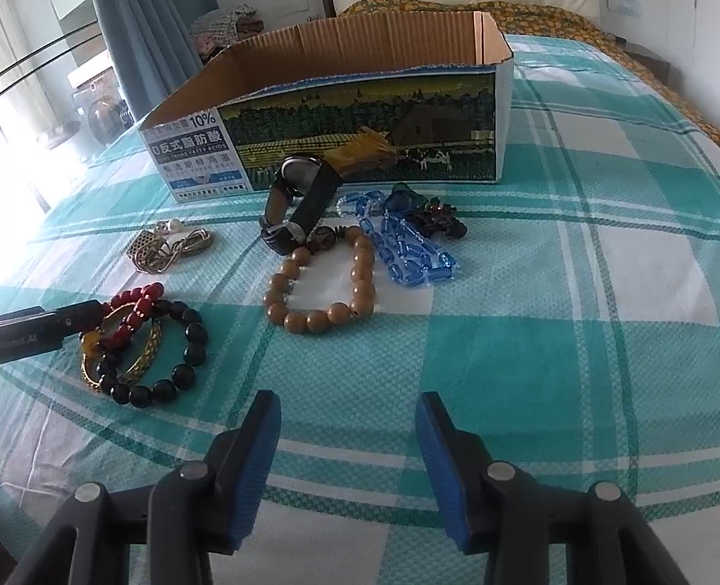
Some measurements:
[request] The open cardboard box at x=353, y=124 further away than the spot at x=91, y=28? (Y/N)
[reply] N
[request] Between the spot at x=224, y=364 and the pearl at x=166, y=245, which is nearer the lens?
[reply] spot at x=224, y=364
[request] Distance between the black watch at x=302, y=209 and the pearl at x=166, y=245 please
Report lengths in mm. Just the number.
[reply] 118
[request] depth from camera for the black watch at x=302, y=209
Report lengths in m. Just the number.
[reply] 0.21
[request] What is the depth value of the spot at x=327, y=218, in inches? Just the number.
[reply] 9
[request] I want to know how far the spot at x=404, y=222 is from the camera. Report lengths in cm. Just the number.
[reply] 21
